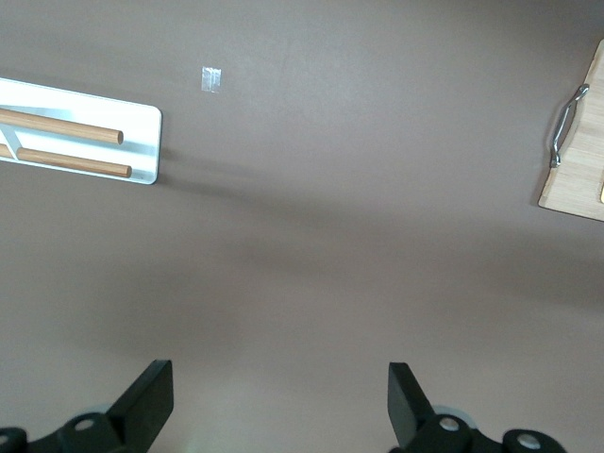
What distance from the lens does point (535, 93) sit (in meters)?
0.515

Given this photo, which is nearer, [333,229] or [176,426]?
[333,229]

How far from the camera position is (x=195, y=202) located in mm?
529

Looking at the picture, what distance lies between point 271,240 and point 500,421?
54.2 centimetres

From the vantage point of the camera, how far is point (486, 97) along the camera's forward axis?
1.681 ft

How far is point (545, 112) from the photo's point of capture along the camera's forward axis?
523 millimetres

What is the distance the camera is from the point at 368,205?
0.544 m

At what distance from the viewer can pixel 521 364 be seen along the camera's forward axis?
0.635 m

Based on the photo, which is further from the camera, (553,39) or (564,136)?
(564,136)

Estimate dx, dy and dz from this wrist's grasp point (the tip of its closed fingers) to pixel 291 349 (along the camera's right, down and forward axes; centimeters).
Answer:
(-1.2, 13.3, 43.6)

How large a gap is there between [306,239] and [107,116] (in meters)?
0.323

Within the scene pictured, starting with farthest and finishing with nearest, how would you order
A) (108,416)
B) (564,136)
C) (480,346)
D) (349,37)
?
(480,346) → (564,136) → (349,37) → (108,416)

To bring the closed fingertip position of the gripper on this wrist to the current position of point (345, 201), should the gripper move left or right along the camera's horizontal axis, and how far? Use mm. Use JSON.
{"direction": "right", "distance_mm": 71}

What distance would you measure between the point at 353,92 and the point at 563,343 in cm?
55.9

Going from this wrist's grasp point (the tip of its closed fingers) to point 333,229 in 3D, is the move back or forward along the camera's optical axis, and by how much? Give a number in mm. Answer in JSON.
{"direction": "forward", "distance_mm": 387}

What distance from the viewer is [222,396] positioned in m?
0.617

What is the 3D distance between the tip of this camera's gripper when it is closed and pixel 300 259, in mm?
396

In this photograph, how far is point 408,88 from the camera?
50.3cm

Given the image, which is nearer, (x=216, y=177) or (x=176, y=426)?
(x=216, y=177)

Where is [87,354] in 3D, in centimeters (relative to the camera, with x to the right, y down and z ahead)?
(-35.0, 19.9, 58.2)

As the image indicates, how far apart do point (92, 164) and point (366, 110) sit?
0.352 meters

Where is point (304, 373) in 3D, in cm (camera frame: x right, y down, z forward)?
(-0.1, 24.0, 61.4)

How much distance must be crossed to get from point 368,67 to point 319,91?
0.240ft

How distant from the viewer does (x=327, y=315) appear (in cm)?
58.8

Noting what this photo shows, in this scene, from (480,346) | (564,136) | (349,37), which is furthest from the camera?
(480,346)

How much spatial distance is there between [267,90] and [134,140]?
19.5 cm

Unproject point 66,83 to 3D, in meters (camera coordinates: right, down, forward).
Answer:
(-0.314, -0.194, 0.478)
